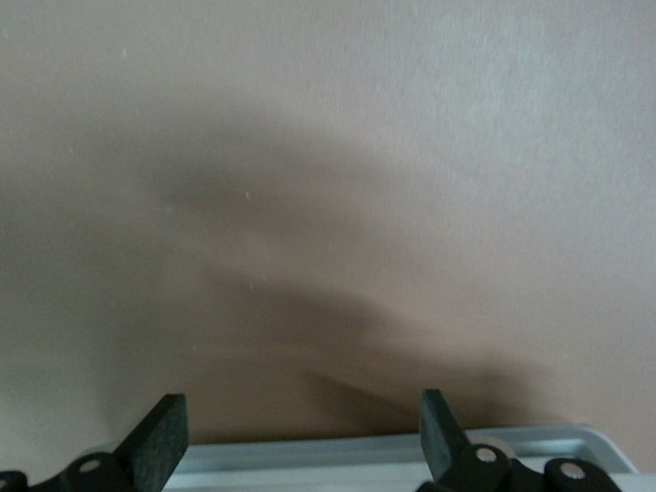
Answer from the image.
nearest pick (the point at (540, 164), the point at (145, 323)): The point at (540, 164).
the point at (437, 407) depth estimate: 13.2 cm.
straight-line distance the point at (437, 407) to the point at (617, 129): 13.5 cm.
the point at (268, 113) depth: 17.1 cm.
